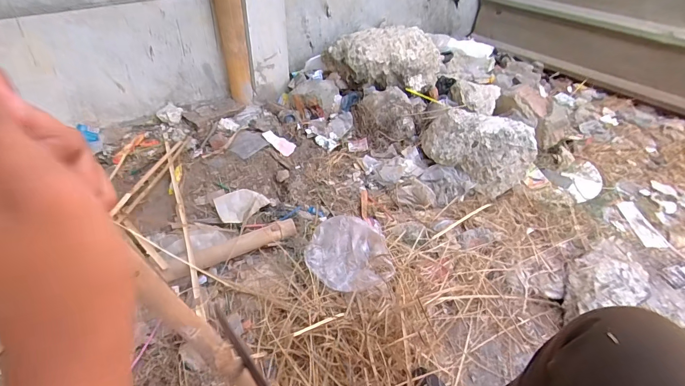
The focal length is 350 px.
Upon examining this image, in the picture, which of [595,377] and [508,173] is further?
[508,173]

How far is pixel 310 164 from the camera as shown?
1213mm

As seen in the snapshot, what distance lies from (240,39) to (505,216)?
1.099 m

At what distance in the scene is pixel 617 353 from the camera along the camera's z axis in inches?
12.99

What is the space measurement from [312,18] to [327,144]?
1.883 feet

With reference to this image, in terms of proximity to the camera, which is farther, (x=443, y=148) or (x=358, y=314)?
(x=443, y=148)

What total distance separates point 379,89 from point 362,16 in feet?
1.455

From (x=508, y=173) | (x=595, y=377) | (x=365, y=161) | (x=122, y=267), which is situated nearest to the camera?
(x=122, y=267)

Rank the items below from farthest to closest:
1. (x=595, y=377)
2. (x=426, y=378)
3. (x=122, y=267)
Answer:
(x=426, y=378), (x=595, y=377), (x=122, y=267)

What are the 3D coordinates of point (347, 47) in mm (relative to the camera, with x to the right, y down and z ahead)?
(21, -575, 1382)

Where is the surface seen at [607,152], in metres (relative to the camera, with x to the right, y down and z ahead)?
(0.984, -0.150, 1.301)

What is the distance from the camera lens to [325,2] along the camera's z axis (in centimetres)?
144.9

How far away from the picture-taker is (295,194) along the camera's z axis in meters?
1.075

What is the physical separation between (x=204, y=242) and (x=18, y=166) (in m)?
0.860

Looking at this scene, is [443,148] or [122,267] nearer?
[122,267]

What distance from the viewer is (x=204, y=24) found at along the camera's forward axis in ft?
4.028

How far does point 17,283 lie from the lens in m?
0.133

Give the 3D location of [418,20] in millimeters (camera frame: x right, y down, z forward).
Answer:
(379, -862, 1756)

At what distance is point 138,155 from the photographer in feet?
3.910

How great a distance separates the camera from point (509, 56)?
71.58 inches

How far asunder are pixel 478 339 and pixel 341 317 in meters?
0.326

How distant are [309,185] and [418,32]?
76.7cm

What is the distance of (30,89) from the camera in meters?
0.997
